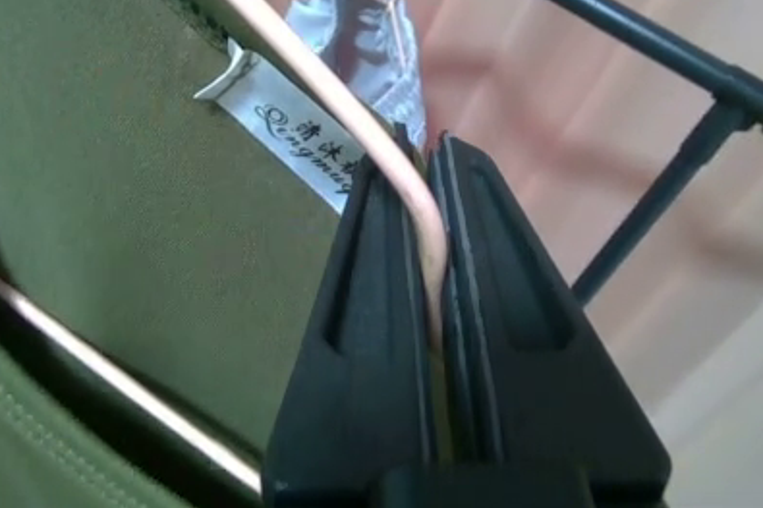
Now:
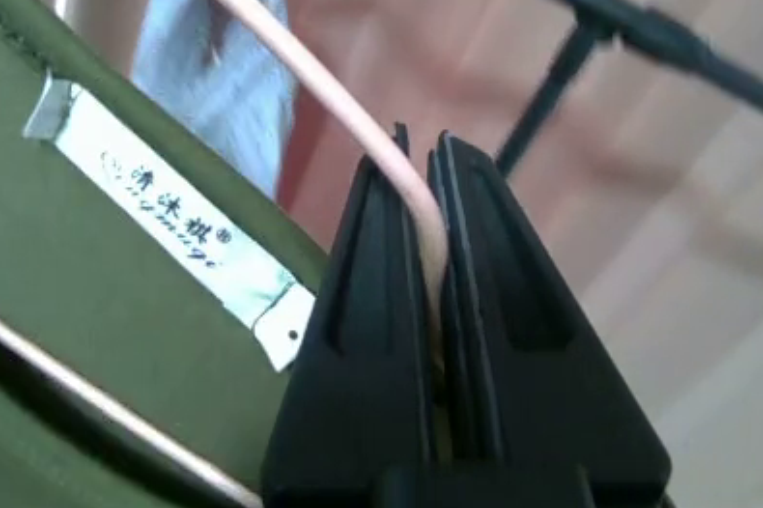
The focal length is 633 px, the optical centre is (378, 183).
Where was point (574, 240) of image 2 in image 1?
[678, 320]
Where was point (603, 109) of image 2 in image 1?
[720, 187]
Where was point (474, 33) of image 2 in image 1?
[588, 103]
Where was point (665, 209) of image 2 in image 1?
out of view
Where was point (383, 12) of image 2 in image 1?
[497, 76]
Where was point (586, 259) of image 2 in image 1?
[690, 342]
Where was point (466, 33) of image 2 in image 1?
[580, 103]
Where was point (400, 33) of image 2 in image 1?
[512, 98]
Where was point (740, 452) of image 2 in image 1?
out of view
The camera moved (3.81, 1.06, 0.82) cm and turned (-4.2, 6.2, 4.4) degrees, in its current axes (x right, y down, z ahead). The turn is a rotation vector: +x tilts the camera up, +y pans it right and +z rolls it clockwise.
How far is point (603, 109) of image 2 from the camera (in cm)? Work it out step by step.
In image 1: (720, 187)
Lens distortion: small
With the camera's turn undone = (720, 187) rotated by (4.2, -6.2, -4.4) degrees = (635, 119)
Disparity in x = 635 - 603 = 32 px
Pixels from centre = 635 - 378 = 257 px
Depth = (focal length * move right - pixels from centre * move ahead) / disparity = (633 * 3.81 - 257 * 0.82) / 32 = (2411.73 - 210.74) / 32 = 2200.99 / 32 = 68.8 cm
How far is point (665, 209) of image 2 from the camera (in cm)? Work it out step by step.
In image 1: out of view, so can't triangulate
Estimated depth: about 73.2 cm
